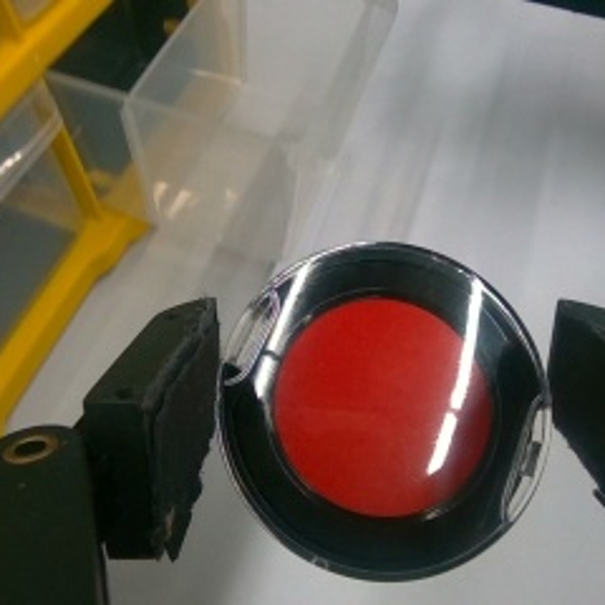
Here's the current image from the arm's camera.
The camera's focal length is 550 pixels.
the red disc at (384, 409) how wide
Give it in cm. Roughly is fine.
About 3 cm
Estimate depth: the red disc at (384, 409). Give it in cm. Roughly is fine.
About 8 cm
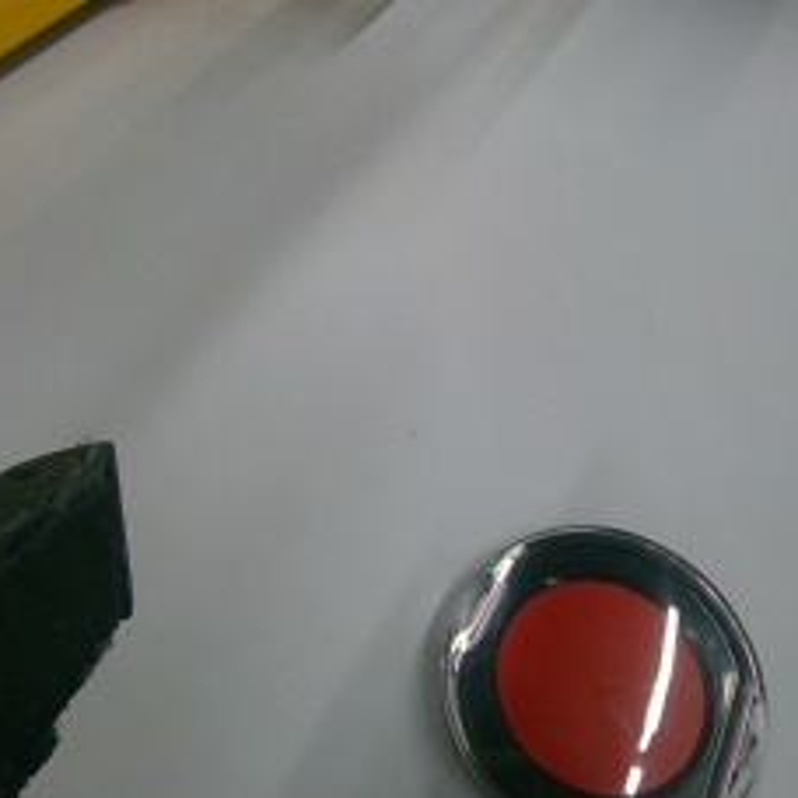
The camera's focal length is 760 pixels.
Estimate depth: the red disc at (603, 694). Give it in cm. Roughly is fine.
About 14 cm
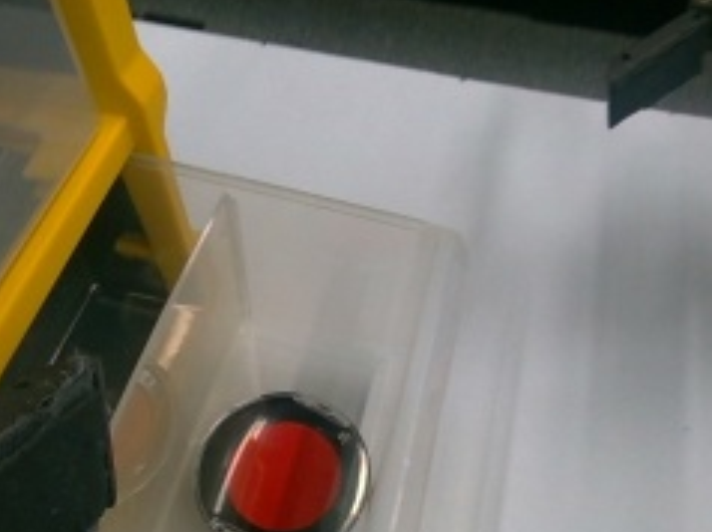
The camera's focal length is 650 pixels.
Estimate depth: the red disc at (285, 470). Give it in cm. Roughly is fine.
About 23 cm
